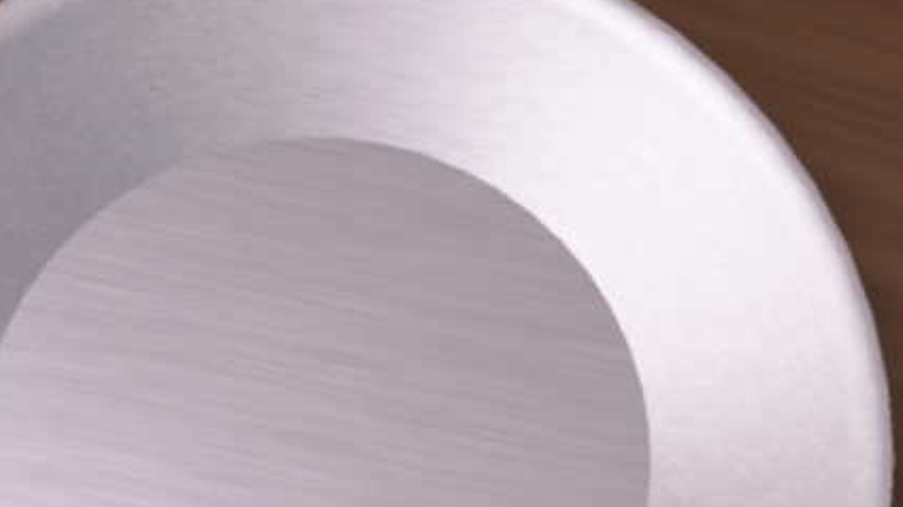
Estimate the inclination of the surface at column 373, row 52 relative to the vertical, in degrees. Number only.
63

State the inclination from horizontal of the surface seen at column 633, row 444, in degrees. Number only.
0

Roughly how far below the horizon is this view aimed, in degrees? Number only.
68

